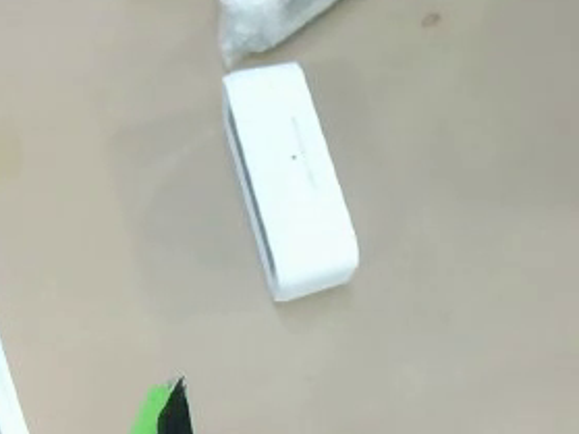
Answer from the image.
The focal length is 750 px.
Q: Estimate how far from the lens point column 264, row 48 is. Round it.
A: The camera is 20 inches from point column 264, row 48.
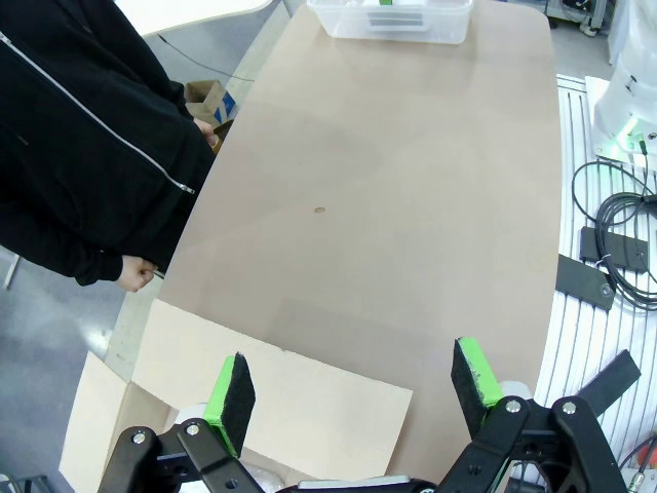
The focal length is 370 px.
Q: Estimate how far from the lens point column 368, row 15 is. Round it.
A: The camera is 24 inches from point column 368, row 15.
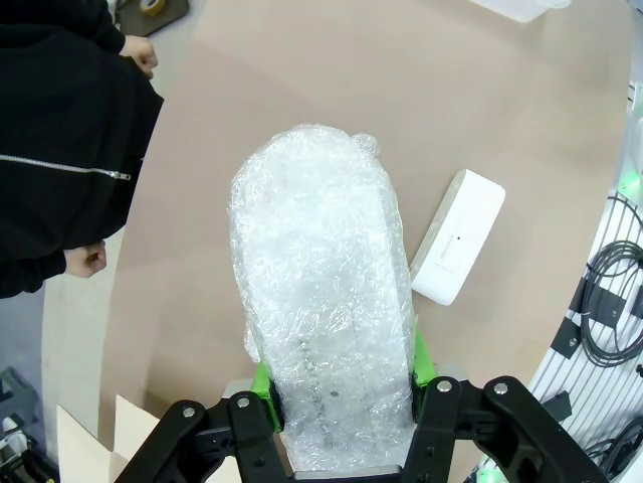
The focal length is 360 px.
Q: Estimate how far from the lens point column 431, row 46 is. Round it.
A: The camera is 15 inches from point column 431, row 46.
